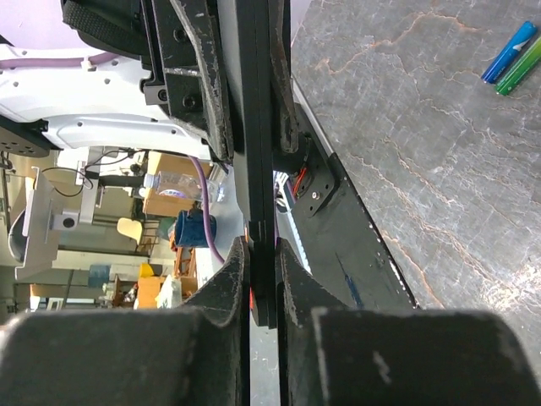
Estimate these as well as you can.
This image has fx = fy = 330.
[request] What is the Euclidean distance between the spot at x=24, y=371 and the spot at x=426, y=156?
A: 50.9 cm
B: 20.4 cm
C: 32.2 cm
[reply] C
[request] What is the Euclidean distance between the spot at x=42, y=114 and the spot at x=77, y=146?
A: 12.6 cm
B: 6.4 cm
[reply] B
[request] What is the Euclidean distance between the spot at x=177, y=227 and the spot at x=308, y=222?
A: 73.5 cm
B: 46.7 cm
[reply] B
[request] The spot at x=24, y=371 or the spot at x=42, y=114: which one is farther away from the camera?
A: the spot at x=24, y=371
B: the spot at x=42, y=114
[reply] B
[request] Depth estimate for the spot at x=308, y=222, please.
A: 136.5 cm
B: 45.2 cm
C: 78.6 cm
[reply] B
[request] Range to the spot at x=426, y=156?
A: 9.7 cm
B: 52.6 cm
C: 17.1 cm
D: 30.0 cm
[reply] D
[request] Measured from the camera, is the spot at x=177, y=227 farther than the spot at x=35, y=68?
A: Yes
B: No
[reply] A
